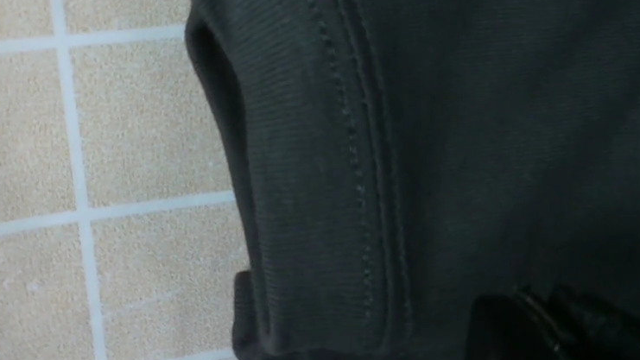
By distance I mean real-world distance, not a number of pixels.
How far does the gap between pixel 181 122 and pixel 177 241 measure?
2.8 centimetres

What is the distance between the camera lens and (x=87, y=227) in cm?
17.4

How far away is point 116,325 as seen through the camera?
0.595 feet

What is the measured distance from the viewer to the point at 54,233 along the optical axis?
0.172 meters

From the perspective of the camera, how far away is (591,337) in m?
0.107

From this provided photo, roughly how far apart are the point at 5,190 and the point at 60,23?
0.039 meters

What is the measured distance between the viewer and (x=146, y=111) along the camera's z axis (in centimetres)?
17.2

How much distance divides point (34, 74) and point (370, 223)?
82mm

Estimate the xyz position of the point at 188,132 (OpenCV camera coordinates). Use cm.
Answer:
(-3.0, -1.1, 17.6)

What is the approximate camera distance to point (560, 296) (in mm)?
118

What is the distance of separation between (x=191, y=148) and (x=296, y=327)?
5.7 centimetres

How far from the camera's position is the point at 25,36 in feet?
0.525

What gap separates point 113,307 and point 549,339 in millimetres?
109

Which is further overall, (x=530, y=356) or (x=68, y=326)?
(x=68, y=326)

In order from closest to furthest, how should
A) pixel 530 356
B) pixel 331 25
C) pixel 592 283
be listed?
pixel 530 356 → pixel 331 25 → pixel 592 283

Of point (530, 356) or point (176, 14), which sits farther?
point (176, 14)

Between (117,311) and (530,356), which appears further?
(117,311)

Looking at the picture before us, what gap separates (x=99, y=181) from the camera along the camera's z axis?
0.172m

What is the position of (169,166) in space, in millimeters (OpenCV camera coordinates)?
(-34, -3, 176)

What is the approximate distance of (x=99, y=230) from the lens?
0.175m

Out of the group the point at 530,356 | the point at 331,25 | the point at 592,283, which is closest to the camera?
the point at 530,356

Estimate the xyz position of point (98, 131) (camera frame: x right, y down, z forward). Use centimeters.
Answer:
(-4.9, -1.1, 16.9)

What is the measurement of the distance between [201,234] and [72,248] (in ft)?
0.098
